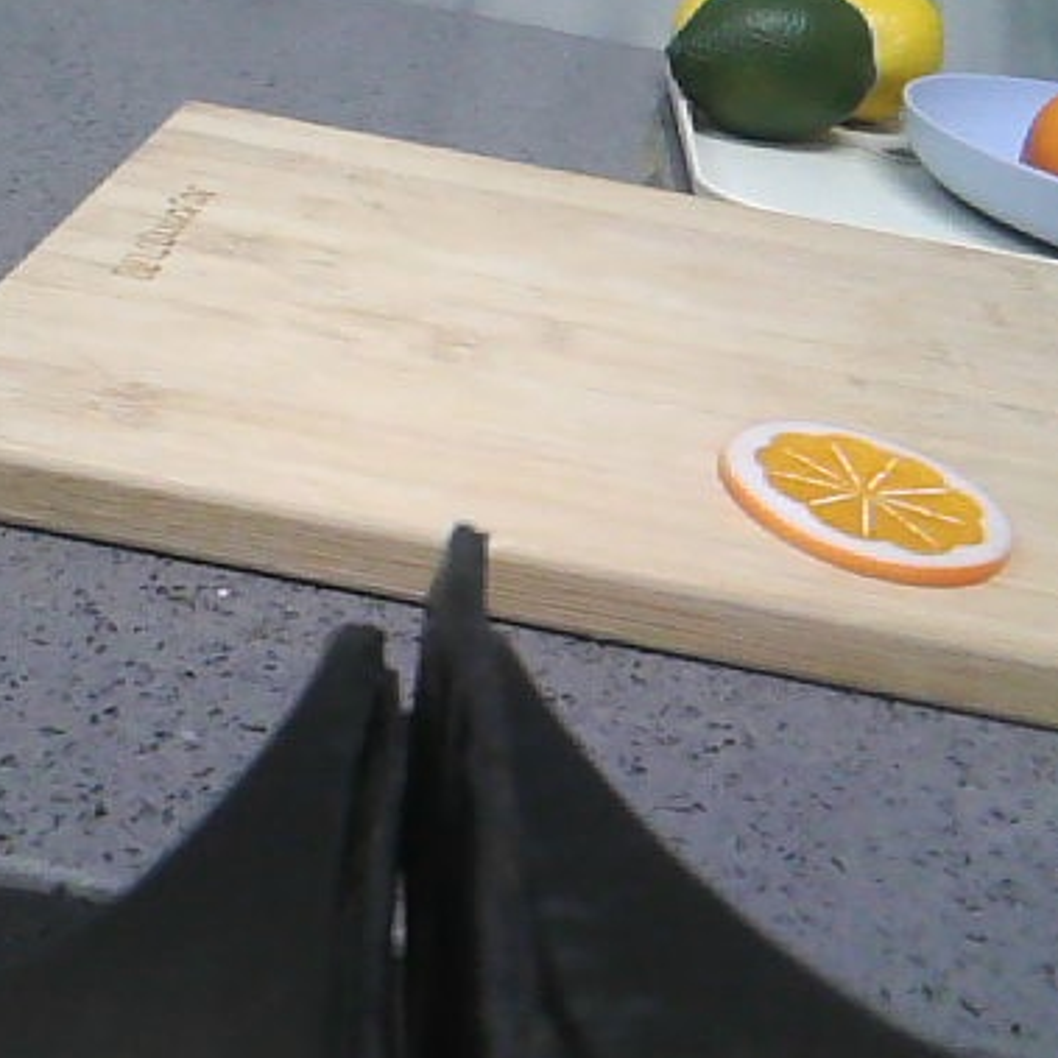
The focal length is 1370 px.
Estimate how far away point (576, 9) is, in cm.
75.5
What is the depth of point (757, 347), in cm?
35.1
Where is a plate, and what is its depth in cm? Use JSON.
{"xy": [972, 168], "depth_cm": 51.1}
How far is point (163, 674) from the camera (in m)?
0.226
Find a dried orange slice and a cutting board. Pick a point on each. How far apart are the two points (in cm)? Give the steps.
Dried orange slice: pixel (841, 492), depth ~ 27.8 cm
Cutting board: pixel (297, 350), depth ~ 30.5 cm
Difference in the image plane ~ 11.7 cm
Depth difference = 30.5 - 27.8 = 2.7 cm
Distance = sqrt(difference in the image plane**2 + depth difference**2) = sqrt(11.7**2 + 2.7**2) = 12.0 cm
